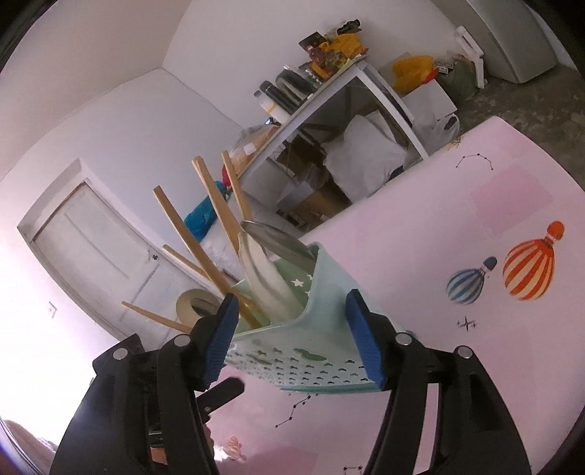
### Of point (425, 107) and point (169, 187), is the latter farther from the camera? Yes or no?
yes

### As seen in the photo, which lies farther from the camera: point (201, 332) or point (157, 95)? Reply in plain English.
The farther one is point (157, 95).

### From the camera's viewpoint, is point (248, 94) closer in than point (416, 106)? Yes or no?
no

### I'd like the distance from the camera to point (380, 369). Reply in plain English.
Somewhere near 6.6 centimetres.

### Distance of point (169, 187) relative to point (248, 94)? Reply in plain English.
approx 130.3 centimetres

